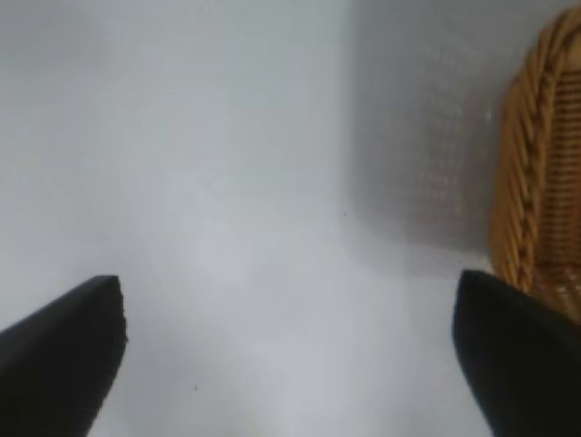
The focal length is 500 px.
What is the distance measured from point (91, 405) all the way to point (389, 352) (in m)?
0.26

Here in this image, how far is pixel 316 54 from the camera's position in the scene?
287 millimetres

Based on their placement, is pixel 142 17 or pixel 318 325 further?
pixel 318 325

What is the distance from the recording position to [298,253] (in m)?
0.32

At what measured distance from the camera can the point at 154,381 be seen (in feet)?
1.13

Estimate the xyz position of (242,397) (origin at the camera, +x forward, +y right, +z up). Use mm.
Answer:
(351, -33, -123)

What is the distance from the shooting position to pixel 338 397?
0.35 meters

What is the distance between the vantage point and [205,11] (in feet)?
0.91

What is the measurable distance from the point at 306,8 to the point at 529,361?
0.780 ft

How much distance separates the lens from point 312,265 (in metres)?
0.32

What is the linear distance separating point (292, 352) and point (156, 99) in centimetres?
18.5

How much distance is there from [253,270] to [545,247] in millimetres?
182

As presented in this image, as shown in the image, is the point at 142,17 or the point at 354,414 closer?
the point at 142,17

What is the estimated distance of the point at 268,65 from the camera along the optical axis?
288mm

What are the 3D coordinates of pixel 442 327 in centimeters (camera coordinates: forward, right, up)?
(33.8, 10.2, -7.3)

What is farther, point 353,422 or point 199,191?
point 353,422

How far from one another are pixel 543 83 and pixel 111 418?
334 mm

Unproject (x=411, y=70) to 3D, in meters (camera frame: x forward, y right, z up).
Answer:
(0.290, 0.071, 0.086)

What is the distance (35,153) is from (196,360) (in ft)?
0.54

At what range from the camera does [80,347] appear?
104 millimetres

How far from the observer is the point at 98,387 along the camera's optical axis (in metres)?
0.11
